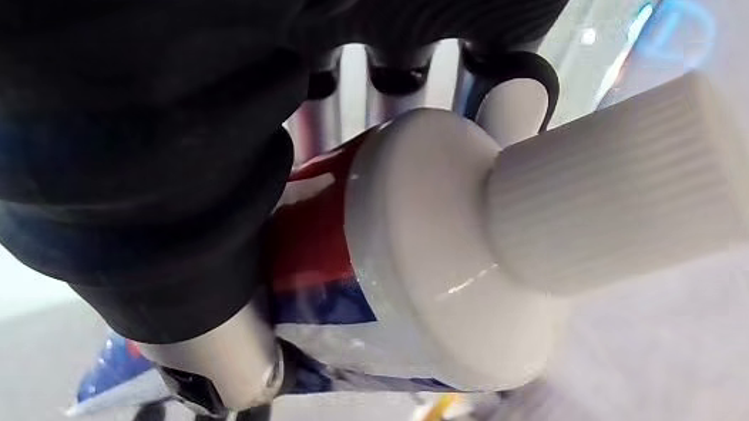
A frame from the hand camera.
Tell me if the white cap seen at column 621, row 189 is wider than 6 cm. Format: JSON
Answer: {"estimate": false}
how far away is the white cap seen at column 621, row 189 from the camera in this shot
[cm] Roughly is fine. Format: JSON
Answer: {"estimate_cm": 6}
